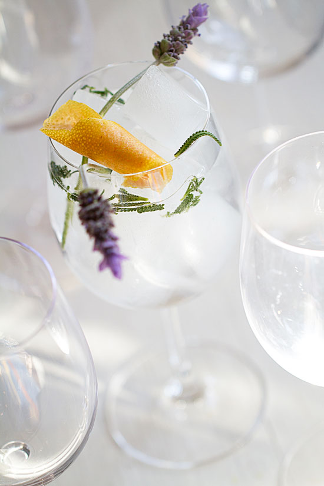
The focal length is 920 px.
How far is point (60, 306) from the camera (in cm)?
32.3
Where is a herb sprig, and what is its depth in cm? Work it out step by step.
Location: (132, 202)
Edges: (108, 199), (164, 208)
Apparent size = √((164 − 108)² + (208 − 199)²) = 57 px
Real size ≈ 2.1 cm
Distance from the camera = focal length × real size / apparent size = 920 × 2.1 / 57 = 33.9 cm
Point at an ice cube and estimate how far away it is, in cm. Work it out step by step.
Location: (165, 109)
Edges: (137, 83), (191, 134)
Apparent size = √((191 − 137)² + (134 − 83)²) = 74 px
Real size ≈ 2.9 cm
Distance from the camera = focal length × real size / apparent size = 920 × 2.9 / 74 = 36.1 cm
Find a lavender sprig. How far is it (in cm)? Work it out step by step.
Location: (169, 47)
Edges: (101, 114), (208, 6)
Apparent size = √((208 − 101)² + (114 − 6)²) = 152 px
Real size ≈ 5.9 cm
Distance from the camera = focal length × real size / apparent size = 920 × 5.9 / 152 = 35.7 cm
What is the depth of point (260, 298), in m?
0.326
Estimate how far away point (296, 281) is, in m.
0.324
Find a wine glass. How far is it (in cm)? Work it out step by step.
Location: (163, 265)
Edges: (131, 62), (189, 466)
Apparent size = √((189 − 131)² + (466 − 62)²) = 408 px
Real size ≈ 16.7 cm
Distance from the camera = focal length × real size / apparent size = 920 × 16.7 / 408 = 37.7 cm
